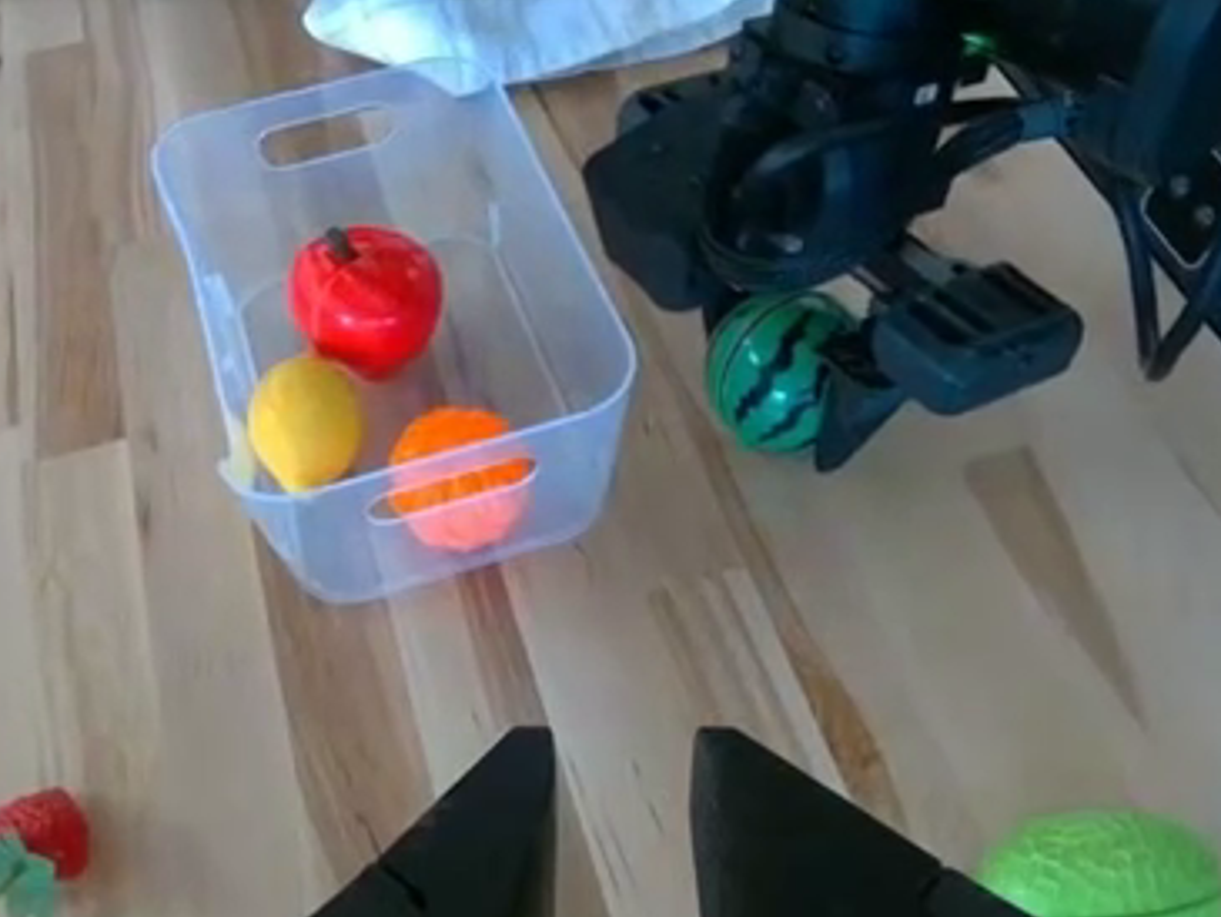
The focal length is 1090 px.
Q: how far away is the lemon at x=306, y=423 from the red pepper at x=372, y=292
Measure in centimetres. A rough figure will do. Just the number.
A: 6
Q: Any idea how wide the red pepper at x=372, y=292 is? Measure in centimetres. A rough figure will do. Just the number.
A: 6
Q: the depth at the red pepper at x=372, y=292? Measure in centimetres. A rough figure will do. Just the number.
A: 41
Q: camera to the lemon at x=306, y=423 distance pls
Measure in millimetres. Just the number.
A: 387
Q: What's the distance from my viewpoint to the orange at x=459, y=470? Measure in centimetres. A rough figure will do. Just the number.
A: 34
